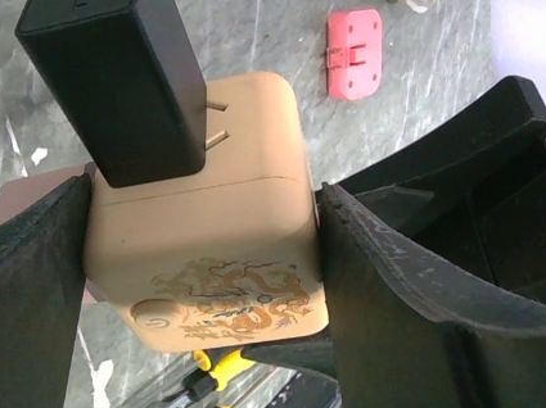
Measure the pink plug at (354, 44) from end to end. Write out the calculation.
Real size ≈ 6.5 cm
Edge pixels: (354, 10), (354, 99)
Apparent size = 99 − 10 = 89 px
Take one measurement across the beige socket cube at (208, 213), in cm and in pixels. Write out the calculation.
Real size ≈ 5.3 cm
Edge pixels: (88, 231), (312, 199)
Apparent size = √((312 − 88)² + (231 − 199)²) = 226 px
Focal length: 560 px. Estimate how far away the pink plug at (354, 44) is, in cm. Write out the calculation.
Depth = focal length × real size ÷ apparent size = 560 × 6.5 ÷ 89 = 40.9 cm
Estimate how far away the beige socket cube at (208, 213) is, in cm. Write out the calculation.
Depth = focal length × real size ÷ apparent size = 560 × 5.3 ÷ 226 = 13.1 cm
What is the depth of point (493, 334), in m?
0.052
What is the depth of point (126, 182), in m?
0.136
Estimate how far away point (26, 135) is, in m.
0.241
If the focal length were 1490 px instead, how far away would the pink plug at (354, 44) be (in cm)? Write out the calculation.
Depth = focal length × real size ÷ apparent size = 1490 × 6.5 ÷ 89 = 108.8 cm
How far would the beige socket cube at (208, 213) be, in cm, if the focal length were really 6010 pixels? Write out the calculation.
Depth = focal length × real size ÷ apparent size = 6010 × 5.3 ÷ 226 = 140.9 cm
